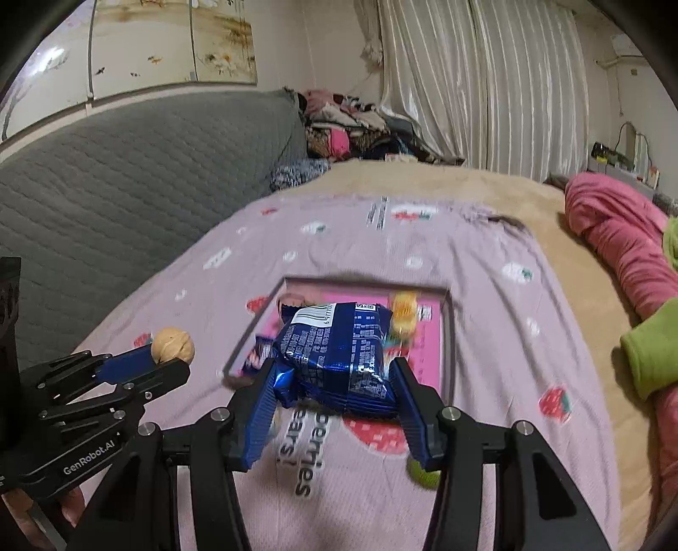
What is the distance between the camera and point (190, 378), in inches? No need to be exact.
14 in
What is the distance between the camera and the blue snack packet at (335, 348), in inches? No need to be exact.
5 in
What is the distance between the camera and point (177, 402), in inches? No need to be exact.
12 in
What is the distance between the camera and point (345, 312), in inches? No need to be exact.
5 in
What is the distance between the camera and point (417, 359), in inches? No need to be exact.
14 in
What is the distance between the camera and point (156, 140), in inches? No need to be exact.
24 in
